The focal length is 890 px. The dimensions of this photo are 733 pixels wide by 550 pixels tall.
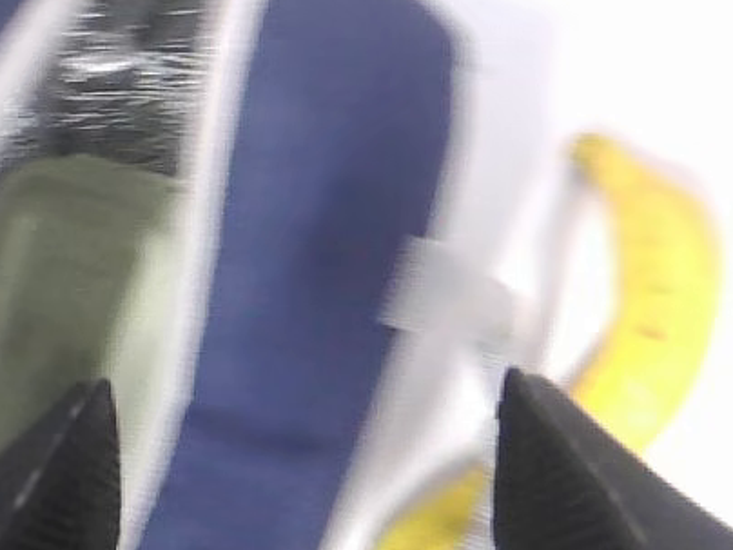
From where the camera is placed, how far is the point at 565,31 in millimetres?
297

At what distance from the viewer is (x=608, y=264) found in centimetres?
29.3

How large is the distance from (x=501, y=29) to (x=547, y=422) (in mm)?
224

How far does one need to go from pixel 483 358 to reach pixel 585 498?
206 millimetres

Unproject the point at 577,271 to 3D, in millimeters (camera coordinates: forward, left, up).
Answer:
(295, -69, 1)

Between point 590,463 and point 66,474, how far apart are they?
5.6 centimetres

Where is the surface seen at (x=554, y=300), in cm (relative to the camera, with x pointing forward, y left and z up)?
(29.8, -6.2, -0.8)

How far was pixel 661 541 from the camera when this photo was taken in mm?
82

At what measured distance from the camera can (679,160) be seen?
28.7 cm

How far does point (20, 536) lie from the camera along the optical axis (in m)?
0.083

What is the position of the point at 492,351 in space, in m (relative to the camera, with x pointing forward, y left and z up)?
(0.296, -0.041, -0.025)

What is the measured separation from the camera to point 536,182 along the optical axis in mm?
299

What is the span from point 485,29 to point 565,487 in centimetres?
23.5

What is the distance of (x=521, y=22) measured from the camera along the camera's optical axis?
30.1cm

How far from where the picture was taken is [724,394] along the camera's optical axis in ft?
0.930

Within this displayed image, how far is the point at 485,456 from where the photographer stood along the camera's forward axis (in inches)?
11.82

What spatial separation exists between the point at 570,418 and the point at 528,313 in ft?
0.642
